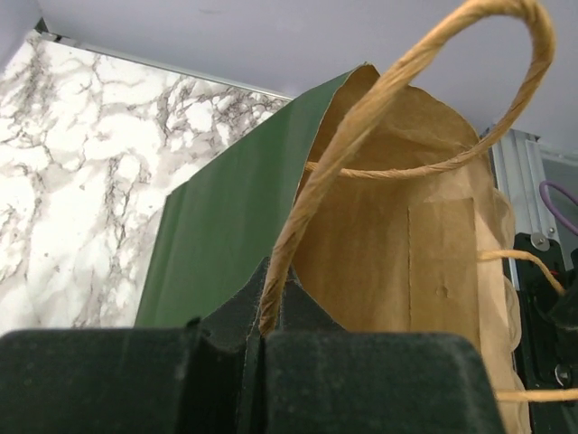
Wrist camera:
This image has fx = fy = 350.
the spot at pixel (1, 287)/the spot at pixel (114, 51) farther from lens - the spot at pixel (114, 51)
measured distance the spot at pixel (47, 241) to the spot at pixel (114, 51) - 33 cm
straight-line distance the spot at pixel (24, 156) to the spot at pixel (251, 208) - 40 cm
